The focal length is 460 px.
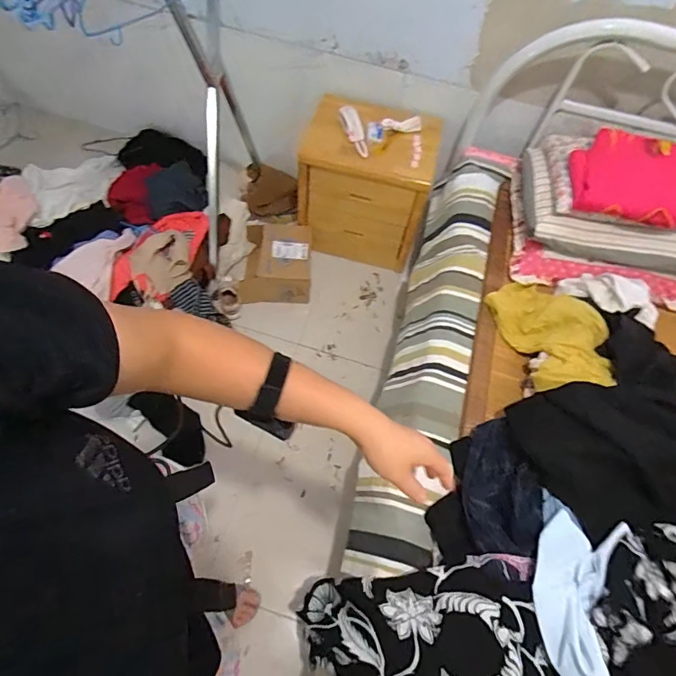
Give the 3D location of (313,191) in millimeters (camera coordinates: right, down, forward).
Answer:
(-85, -497, 1523)

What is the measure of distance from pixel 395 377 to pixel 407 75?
3.407ft

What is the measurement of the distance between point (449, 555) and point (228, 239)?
127.3 cm

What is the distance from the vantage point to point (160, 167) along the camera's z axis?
173.2 centimetres

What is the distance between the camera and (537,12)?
132.9 centimetres

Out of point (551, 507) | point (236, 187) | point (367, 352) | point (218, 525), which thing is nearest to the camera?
point (551, 507)

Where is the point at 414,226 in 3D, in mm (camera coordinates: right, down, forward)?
(272, -399, 1615)

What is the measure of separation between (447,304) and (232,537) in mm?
888

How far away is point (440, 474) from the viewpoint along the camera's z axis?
0.53m

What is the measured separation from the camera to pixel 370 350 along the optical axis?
1.64 meters

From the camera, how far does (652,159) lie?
3.757 feet

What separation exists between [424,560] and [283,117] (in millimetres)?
1575

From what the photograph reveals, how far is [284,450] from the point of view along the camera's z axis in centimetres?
142.5

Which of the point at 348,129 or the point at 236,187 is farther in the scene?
the point at 236,187

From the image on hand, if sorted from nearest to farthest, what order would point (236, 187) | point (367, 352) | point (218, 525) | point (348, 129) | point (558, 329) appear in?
1. point (558, 329)
2. point (218, 525)
3. point (348, 129)
4. point (367, 352)
5. point (236, 187)

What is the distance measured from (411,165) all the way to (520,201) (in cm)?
35.3

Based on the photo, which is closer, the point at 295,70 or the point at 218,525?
the point at 218,525

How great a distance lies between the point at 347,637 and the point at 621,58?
5.205 ft

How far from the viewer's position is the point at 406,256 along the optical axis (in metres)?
1.71

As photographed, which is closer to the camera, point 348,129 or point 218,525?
point 218,525

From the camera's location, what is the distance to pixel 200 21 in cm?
140.9

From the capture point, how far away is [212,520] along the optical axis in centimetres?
131.4

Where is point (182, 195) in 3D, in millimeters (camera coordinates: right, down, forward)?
(-592, -544, 1721)
